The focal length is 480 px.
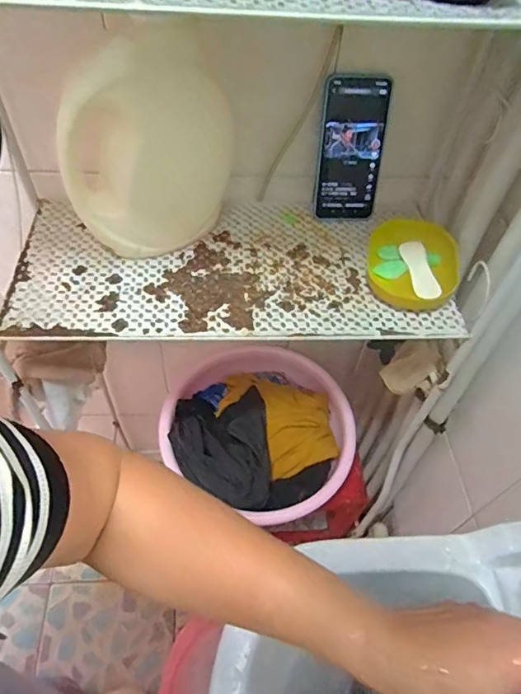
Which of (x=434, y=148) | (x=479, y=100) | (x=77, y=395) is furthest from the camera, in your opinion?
(x=77, y=395)

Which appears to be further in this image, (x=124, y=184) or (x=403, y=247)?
(x=403, y=247)

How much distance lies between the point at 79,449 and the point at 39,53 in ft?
1.570

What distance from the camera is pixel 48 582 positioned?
4.149ft

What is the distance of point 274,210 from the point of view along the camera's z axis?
67.3 cm

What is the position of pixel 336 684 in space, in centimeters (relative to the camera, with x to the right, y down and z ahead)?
(7.8, 34.7, 49.8)

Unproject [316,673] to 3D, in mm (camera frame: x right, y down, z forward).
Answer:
(57, 336, 498)

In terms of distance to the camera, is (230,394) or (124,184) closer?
(124,184)

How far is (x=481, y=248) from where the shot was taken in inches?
23.10

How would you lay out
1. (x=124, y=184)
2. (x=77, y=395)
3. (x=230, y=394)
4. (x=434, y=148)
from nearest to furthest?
(x=124, y=184)
(x=434, y=148)
(x=77, y=395)
(x=230, y=394)

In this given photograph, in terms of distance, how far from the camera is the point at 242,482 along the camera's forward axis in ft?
2.518

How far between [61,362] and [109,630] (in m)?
0.877

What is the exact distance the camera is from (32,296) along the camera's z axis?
1.812ft

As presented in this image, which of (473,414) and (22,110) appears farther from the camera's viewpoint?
(473,414)

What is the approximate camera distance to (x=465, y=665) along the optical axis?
0.268m

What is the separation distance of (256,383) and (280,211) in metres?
0.348

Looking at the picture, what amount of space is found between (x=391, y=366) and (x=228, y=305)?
0.303m

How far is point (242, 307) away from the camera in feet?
1.835

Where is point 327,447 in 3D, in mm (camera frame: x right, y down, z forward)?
(119, 179, 858)

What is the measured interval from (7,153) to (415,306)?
55.0 centimetres

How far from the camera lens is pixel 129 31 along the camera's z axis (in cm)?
42.8

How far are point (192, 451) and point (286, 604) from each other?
51.7 centimetres

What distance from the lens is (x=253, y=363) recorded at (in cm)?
96.4
